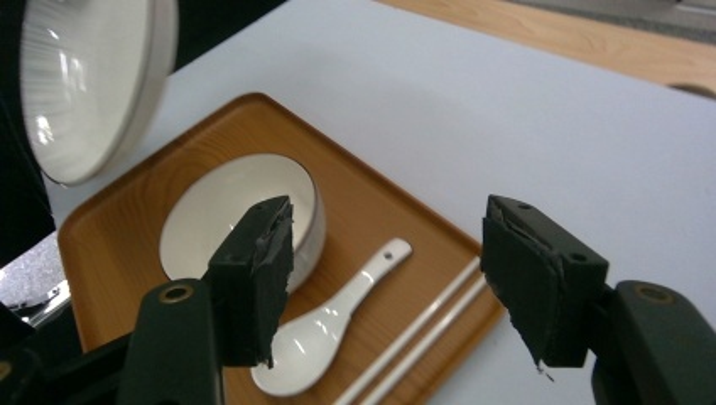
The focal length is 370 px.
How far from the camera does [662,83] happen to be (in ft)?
1.110

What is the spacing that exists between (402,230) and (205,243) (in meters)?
0.149

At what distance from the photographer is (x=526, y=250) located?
0.082 meters

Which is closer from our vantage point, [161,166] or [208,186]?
[208,186]

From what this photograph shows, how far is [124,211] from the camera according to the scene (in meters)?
0.383

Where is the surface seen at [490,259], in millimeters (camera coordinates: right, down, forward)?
(37, 16, 101)

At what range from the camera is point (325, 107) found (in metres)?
0.407

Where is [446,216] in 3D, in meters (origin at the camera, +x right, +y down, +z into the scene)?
(0.070, 0.012, 0.287)

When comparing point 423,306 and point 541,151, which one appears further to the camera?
point 541,151

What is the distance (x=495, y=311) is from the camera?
23.1 cm

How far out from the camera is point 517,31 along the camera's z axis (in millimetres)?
438

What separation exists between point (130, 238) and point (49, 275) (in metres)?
1.288

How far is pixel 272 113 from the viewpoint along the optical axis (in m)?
0.420

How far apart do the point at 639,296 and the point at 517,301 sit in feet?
0.084

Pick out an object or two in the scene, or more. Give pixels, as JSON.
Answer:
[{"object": "bowl", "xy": [237, 213]}]

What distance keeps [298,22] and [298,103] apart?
19.6 centimetres

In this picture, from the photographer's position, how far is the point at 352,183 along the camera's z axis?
32.8 cm

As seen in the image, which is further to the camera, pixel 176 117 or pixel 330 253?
pixel 176 117
